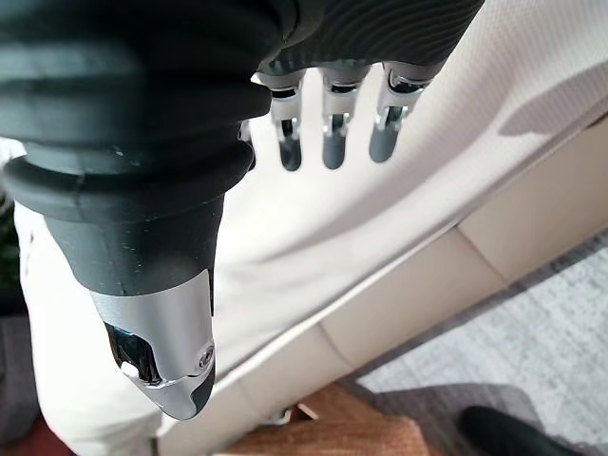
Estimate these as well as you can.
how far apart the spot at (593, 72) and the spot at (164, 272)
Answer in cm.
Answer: 29.5cm.
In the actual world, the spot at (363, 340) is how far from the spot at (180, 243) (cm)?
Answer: 41.9cm.
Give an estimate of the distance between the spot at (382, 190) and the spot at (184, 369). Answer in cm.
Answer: 23.7cm.
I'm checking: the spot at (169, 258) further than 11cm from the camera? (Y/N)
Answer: N.
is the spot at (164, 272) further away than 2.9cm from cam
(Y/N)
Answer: Y.
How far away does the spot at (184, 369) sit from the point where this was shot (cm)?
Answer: 8.5cm.
